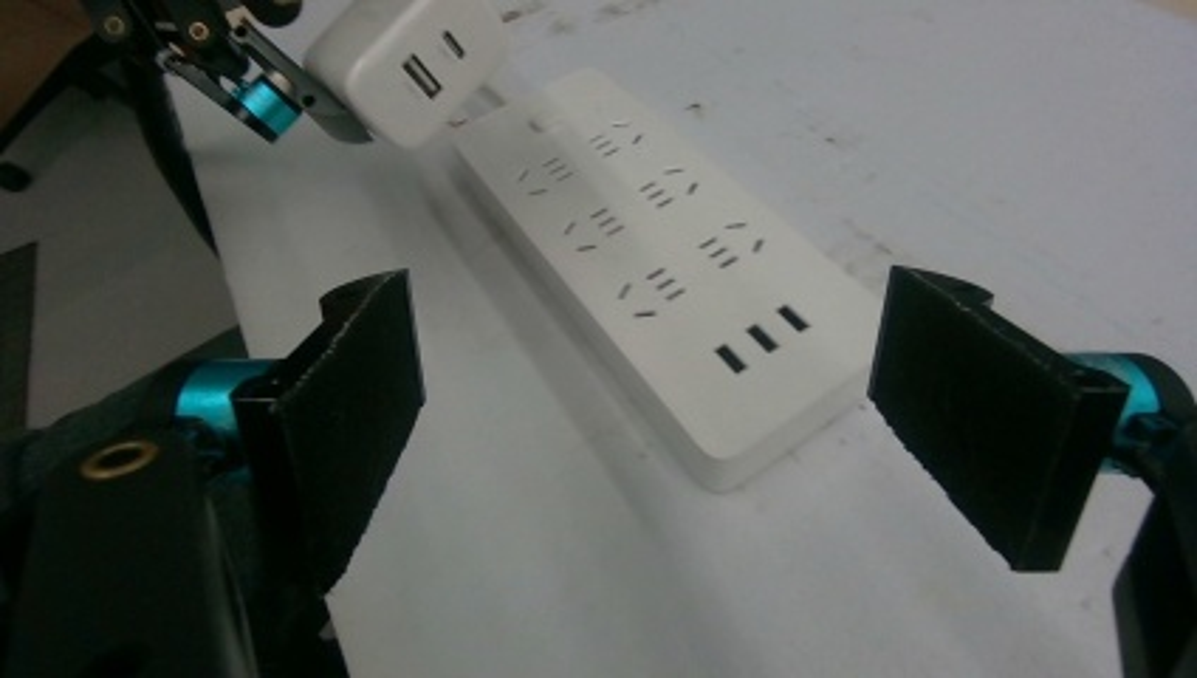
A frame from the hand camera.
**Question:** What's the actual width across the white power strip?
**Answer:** 8.7 cm.

